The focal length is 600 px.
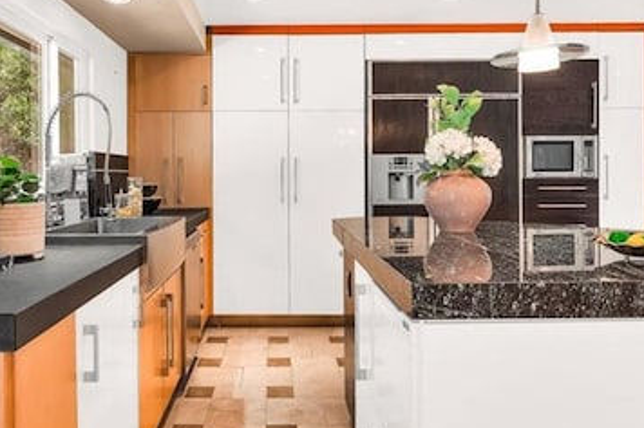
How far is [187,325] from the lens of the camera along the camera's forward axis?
338cm

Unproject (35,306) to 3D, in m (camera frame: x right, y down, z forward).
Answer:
(-0.57, 0.18, 1.18)

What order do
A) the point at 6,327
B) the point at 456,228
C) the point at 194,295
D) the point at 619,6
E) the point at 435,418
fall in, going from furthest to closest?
the point at 619,6
the point at 194,295
the point at 456,228
the point at 435,418
the point at 6,327

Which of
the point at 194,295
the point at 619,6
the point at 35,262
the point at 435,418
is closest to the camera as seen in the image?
the point at 435,418

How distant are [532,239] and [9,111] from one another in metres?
2.31

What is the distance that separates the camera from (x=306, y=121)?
4.70m

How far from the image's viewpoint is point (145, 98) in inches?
184

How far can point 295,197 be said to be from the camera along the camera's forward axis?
474 centimetres

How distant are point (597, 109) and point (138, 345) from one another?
13.4ft

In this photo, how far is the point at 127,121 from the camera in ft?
15.1

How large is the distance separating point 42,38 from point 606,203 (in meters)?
4.25

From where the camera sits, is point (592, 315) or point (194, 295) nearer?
point (592, 315)

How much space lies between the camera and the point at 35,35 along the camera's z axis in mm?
2890

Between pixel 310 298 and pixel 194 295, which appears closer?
pixel 194 295

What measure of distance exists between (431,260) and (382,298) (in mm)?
226

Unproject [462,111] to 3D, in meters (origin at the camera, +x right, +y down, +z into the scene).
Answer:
(0.51, -0.38, 2.26)

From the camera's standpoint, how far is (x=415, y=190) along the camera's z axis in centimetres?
479

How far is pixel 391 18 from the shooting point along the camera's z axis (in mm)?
4589

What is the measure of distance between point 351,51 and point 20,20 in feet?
8.62

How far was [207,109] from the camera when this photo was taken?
467cm

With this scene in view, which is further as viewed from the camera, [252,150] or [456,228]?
[252,150]

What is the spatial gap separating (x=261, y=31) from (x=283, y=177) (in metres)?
1.17

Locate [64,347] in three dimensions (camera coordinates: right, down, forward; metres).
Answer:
(-0.60, 0.31, 1.39)
